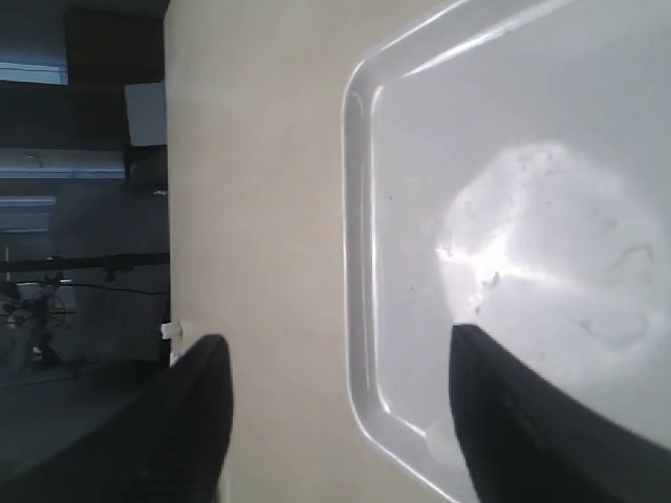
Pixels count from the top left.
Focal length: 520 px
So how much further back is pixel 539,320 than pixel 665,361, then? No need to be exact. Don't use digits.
Four centimetres.
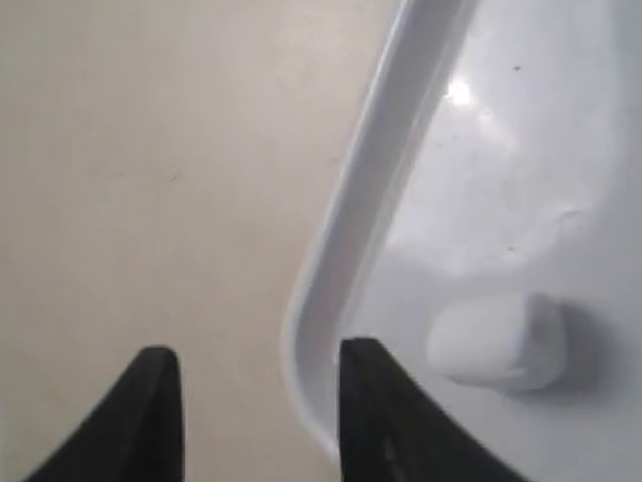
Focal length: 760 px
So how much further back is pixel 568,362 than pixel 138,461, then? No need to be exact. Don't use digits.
Ten centimetres.
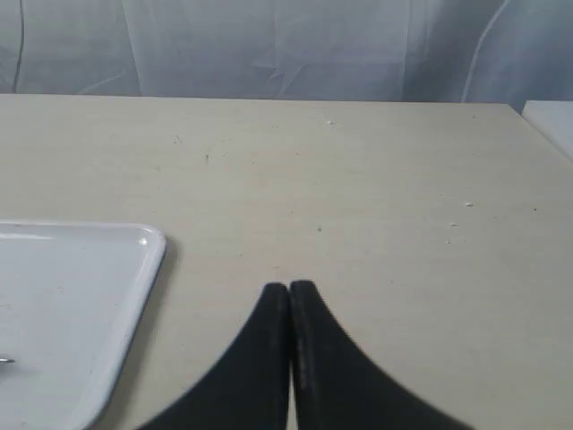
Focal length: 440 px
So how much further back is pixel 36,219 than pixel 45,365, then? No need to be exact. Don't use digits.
Twelve centimetres.
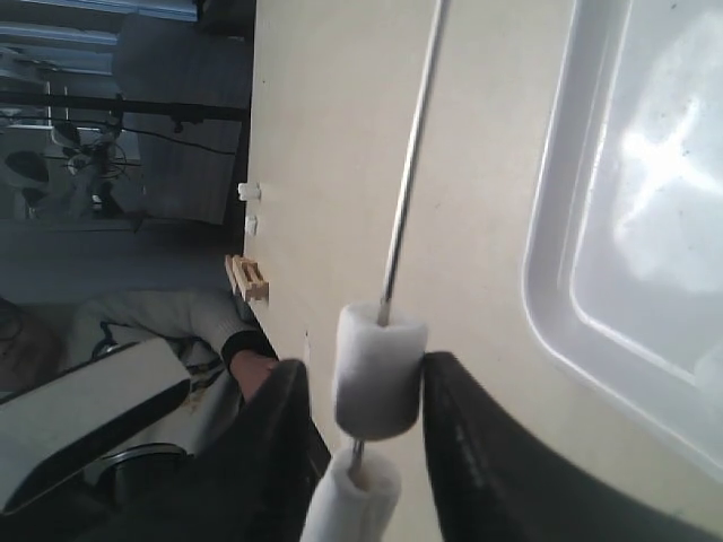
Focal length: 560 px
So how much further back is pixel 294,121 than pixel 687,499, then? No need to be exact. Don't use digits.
Forty-four centimetres.
